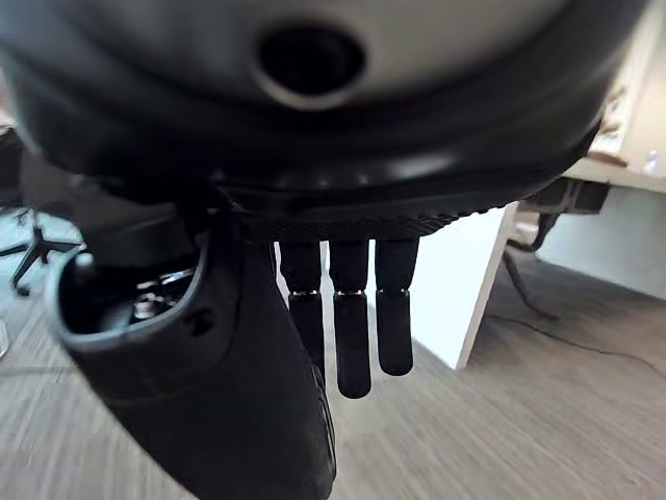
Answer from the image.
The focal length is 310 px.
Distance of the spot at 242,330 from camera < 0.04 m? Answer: no
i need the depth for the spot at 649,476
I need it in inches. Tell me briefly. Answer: From where the picture was taken, the spot at 649,476 is about 26.5 in away.
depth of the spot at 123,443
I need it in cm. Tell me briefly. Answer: Measured from the camera, the spot at 123,443 is 70.1 cm away.
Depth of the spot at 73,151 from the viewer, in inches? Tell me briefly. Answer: The estimated depth of the spot at 73,151 from the camera is 1.9 in.
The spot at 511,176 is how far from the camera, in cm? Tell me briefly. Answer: Looking through the camera, the spot at 511,176 is about 6.0 cm away.
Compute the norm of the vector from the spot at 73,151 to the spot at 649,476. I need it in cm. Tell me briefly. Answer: The spot at 73,151 and the spot at 649,476 sit about 109.0 cm from each other.
